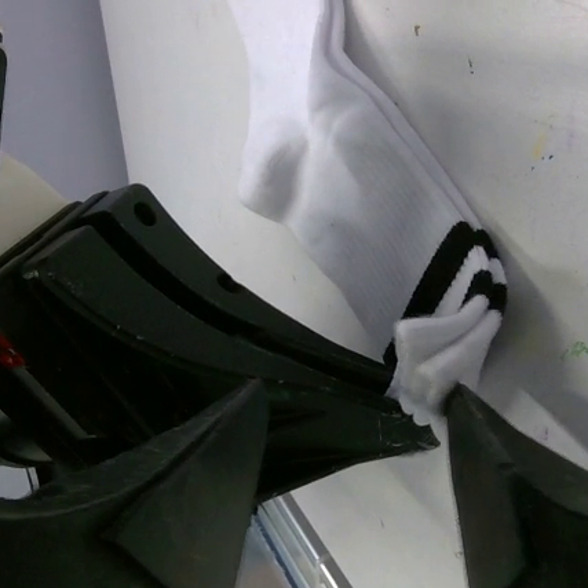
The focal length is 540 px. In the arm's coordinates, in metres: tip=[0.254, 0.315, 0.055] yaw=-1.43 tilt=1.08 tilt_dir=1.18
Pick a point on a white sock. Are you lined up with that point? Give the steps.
White sock: at (338, 168)
Where the gripper would land if it went straight down: (476, 357)
Offset right in the picture: about -0.068 m
Offset up in the picture: about 0.051 m
Picture right, in the arm's axes = (cos(yaw), sin(yaw)) = (cos(-1.43), sin(-1.43)) = (0.140, -0.990)
Picture up, in the arm's axes = (-sin(yaw), cos(yaw)) = (0.990, 0.140)
Move = offset right * picture right + offset up * picture up = -0.068 * (0.140, -0.990) + 0.051 * (0.990, 0.140) = (0.041, 0.074) m
New position = tip + move = (0.254, 0.315) + (0.041, 0.074) = (0.295, 0.389) m
Length of the move = sqrt(0.041^2 + 0.074^2) = 0.085 m
Lined up (within 0.02 m)? 0.085 >= 0.02, so no
